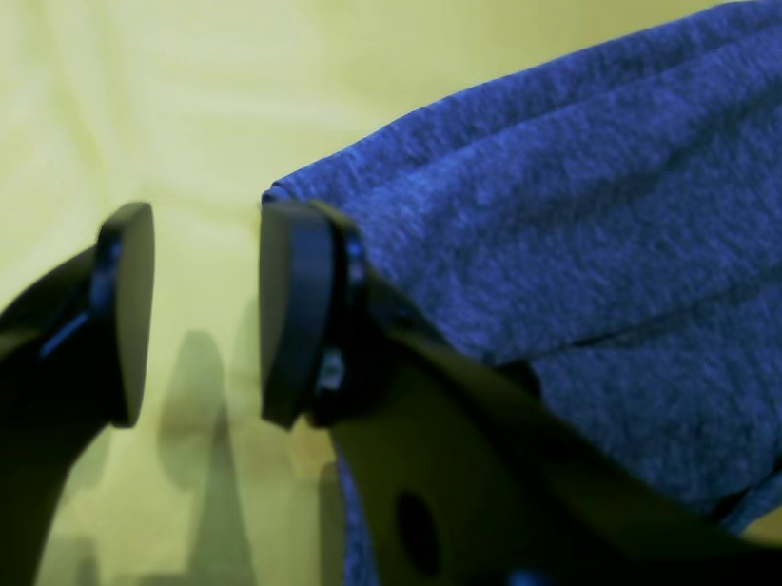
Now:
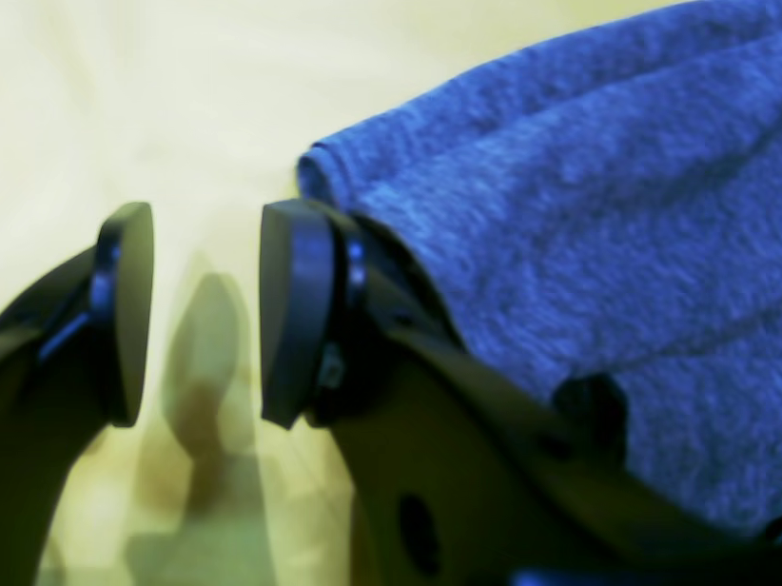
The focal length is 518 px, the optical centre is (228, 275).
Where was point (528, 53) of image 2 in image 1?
[449, 101]
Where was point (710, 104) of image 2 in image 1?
[616, 131]
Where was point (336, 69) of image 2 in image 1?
[295, 123]
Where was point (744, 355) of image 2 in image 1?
[673, 348]
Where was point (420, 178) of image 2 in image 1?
[359, 206]
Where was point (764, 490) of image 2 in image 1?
[695, 468]
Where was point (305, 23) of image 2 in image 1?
[269, 88]
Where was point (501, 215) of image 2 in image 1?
[421, 233]
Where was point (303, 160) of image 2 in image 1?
[265, 196]
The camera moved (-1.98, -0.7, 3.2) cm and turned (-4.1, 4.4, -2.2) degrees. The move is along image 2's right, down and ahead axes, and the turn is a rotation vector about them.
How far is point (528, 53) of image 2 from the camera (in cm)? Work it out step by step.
Match in image 1: (449, 101)
Lens distortion: small
With the camera's turn undone = (449, 101) rotated by (4.1, -4.4, 2.2) degrees = (416, 73)
Parallax in x = 416 - 528 = -112 px
Pixels from centre = 416 - 228 = 188 px
Depth = (focal length * move right - pixels from centre * move ahead) / parallax = (518 * (-1.98) - 188 * 3.2) / (-112) = (-1025.64 - 601.6) / (-112) = -1627.24 / (-112) = 14.5 cm
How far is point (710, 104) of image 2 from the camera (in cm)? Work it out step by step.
Match in image 1: (616, 131)
Lens distortion: too large to triangulate
Depth by eye ~ 14.8 cm
